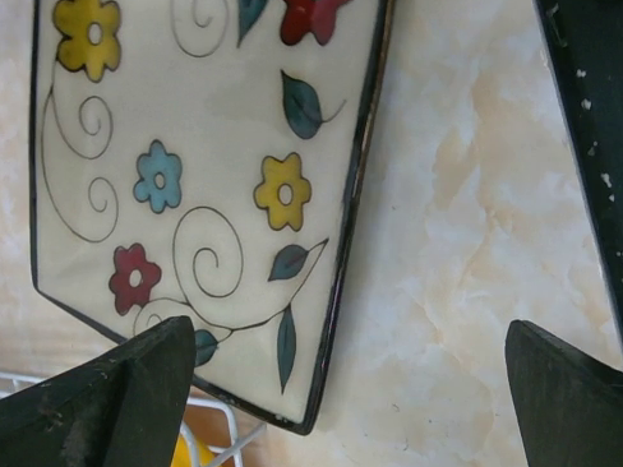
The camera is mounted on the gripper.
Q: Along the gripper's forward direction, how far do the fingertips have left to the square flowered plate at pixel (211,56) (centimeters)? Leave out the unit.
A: 15.0
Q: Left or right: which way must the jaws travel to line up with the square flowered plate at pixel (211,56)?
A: left
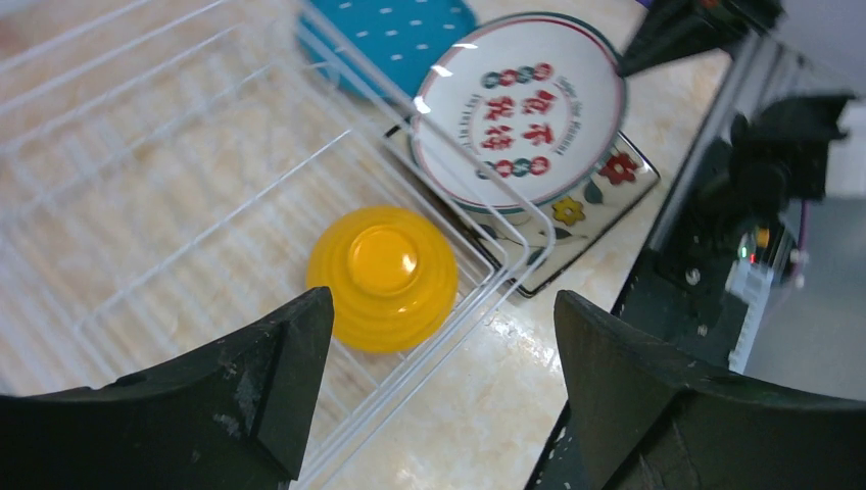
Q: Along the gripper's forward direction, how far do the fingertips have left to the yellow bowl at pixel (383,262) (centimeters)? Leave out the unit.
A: 12.1
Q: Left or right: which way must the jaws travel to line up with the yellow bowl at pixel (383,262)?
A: left
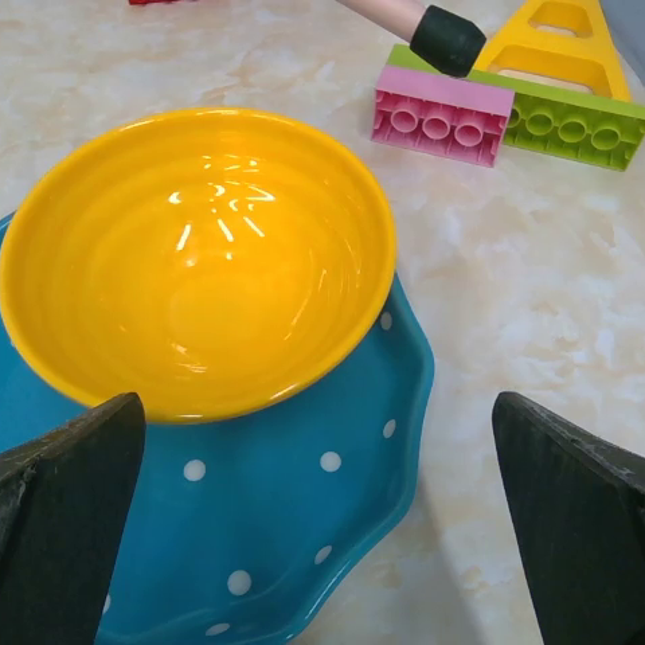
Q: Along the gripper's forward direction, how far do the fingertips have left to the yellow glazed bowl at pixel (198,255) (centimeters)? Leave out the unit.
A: 9.0
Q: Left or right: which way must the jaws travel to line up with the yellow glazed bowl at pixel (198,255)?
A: left
